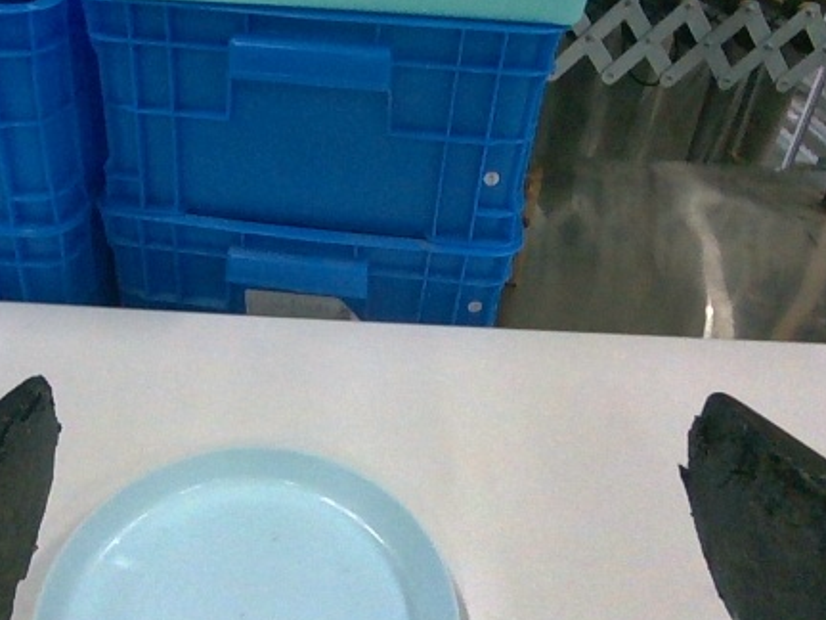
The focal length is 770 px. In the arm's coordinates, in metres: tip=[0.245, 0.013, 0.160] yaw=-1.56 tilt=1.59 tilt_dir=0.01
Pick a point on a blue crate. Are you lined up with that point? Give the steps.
Blue crate: pixel (364, 123)
Spot straight below the gripper: below the image
Gap right in the image ≈ 0.031 m
Gap up in the image ≈ 0.414 m
Image right, in the arm's axes = (cos(yaw), sin(yaw)) = (cos(-1.56), sin(-1.56)) = (0.011, -1.000)
Image up, in the arm's axes = (-sin(yaw), cos(yaw)) = (1.000, 0.011)
Move = gap right × image right + gap up × image up = 0.031 × (0.011, -1.000) + 0.414 × (1.000, 0.011) = (0.414, -0.026) m
Target = tip + move = (0.245, 0.013) + (0.414, -0.026) = (0.659, -0.013) m
Distance to move = √(0.414² + (-0.026)²) = 0.415 m
Lined up (within 0.02 m)? 0.415 ≥ 0.02, so no
